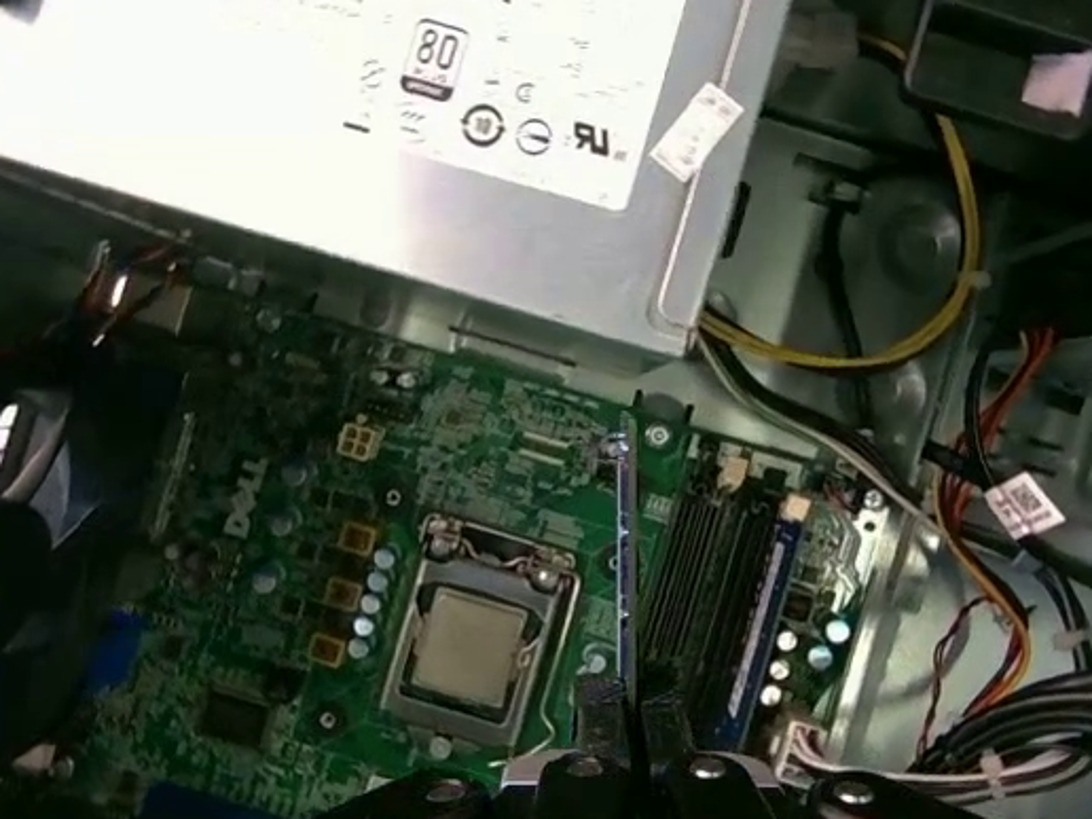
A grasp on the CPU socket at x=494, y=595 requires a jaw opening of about 5 centimetres.
